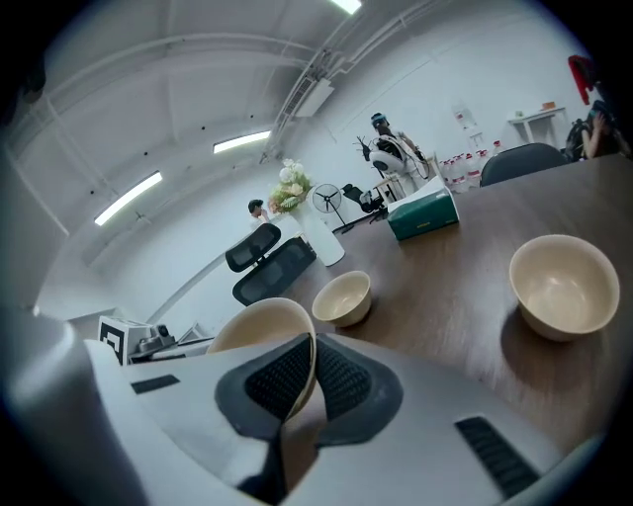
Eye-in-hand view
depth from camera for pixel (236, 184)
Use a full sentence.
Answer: Along the camera's viewing axis, pixel (236, 184) is 326 cm out.
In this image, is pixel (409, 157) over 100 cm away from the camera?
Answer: yes
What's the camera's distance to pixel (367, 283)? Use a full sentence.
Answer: Seen from the camera, pixel (367, 283) lies at a depth of 24 cm.
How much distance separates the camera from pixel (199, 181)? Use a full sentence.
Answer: Along the camera's viewing axis, pixel (199, 181) is 254 cm out.
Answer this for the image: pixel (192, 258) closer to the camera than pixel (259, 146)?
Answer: yes
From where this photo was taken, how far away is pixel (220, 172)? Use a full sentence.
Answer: Pixel (220, 172) has a depth from the camera of 277 cm.
